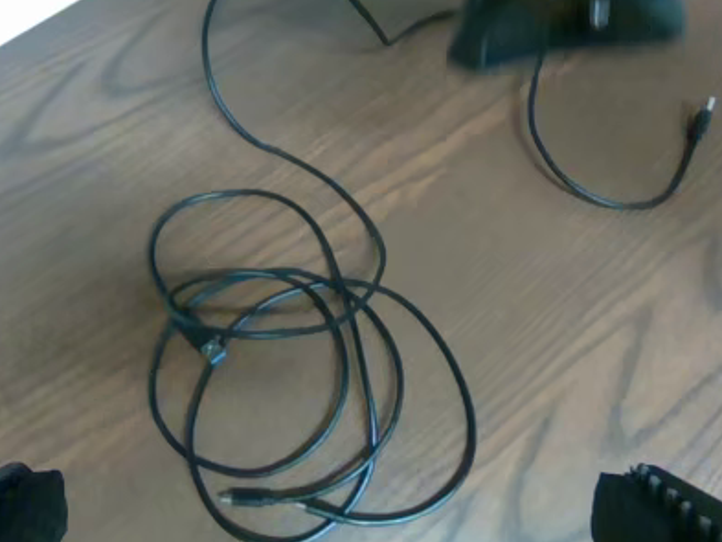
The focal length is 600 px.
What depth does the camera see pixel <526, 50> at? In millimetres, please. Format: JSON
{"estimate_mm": 221}

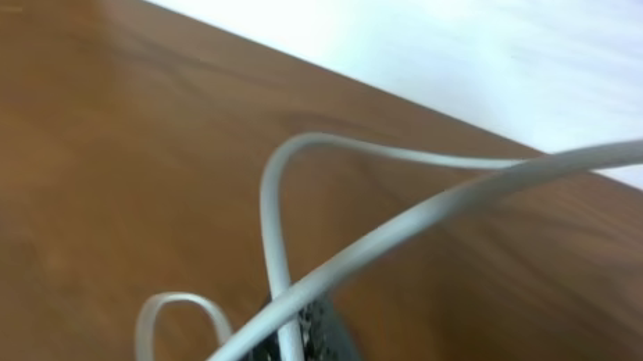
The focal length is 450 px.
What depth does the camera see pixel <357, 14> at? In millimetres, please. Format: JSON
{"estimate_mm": 458}

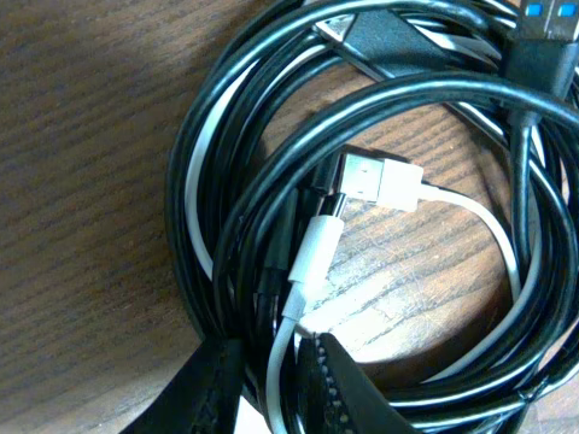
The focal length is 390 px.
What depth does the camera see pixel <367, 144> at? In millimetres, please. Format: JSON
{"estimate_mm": 118}

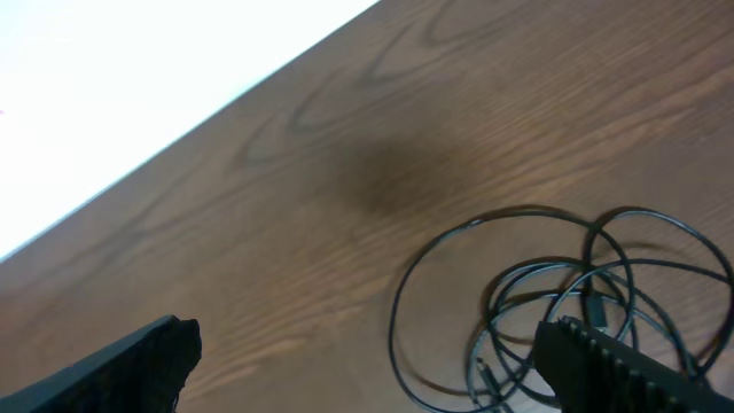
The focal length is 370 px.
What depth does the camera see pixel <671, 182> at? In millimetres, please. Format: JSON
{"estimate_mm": 341}

